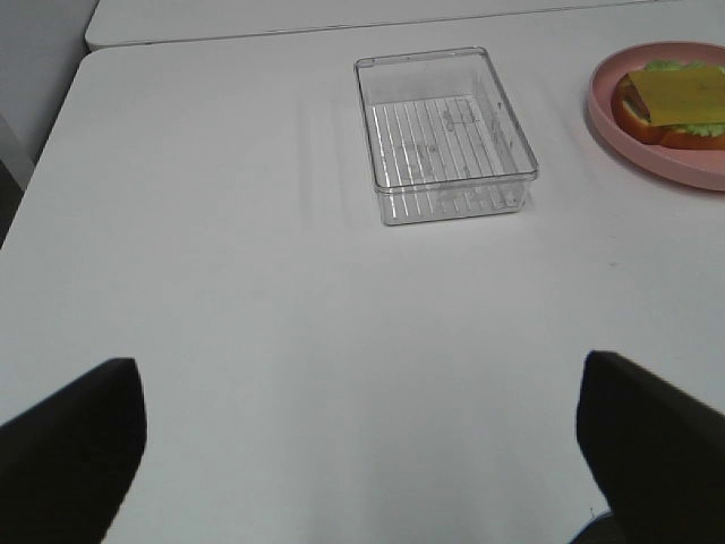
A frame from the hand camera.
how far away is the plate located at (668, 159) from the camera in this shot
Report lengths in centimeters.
Roughly 48.1 cm.

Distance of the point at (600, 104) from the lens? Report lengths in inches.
Roughly 22.0 in.

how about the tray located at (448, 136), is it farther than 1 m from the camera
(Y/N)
N.

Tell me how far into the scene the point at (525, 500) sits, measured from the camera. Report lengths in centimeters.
Roughly 33.3 cm.

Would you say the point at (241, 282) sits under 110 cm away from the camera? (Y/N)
Y.

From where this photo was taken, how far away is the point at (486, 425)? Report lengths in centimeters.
Roughly 36.4 cm.

